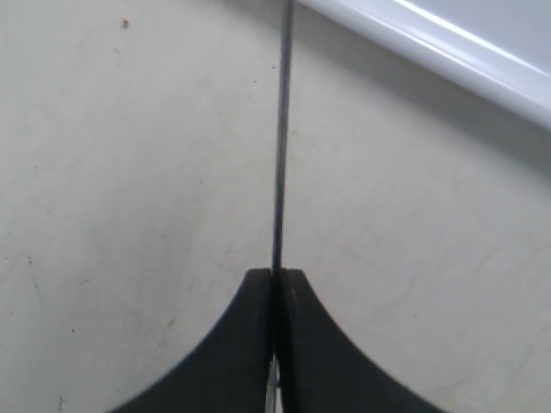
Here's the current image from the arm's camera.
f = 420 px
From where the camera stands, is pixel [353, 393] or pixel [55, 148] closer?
pixel [353, 393]
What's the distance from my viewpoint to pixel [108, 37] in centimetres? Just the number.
18
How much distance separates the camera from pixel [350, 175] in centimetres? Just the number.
17
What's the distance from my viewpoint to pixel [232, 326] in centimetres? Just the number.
8
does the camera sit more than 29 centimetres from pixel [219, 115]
No.
